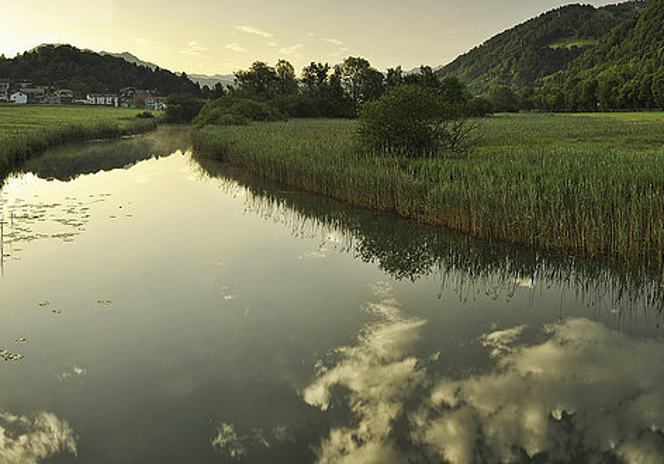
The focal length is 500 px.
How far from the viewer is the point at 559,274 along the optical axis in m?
9.18

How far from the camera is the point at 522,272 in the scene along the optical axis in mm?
9421

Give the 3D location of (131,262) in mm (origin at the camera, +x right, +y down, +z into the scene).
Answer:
(-4187, 626, 10284)

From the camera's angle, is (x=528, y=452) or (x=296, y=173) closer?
(x=528, y=452)

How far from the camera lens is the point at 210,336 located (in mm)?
6756

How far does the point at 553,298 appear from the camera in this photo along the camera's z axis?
815 cm

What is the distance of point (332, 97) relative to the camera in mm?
78763

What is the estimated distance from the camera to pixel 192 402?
5.10 meters

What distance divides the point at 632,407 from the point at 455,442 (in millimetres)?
2022

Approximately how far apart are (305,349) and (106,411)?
2.42 meters

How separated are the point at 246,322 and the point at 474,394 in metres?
3.39

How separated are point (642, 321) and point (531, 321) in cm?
153

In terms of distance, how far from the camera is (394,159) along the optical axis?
17.5m

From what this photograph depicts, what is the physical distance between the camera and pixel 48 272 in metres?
9.40

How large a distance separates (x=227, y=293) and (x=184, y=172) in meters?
19.7

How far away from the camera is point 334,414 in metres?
4.94

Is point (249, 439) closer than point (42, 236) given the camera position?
Yes

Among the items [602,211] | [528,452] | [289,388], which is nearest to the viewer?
[528,452]

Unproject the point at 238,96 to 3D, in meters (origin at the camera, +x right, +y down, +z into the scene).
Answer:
(-13.33, -19.35, 69.57)

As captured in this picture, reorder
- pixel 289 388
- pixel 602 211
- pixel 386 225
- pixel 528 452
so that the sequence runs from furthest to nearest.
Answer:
pixel 386 225
pixel 602 211
pixel 289 388
pixel 528 452

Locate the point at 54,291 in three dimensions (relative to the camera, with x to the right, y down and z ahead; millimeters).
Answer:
(-4737, 1015, 8388)

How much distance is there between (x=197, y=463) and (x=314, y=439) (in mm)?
1025

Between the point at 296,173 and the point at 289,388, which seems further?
the point at 296,173
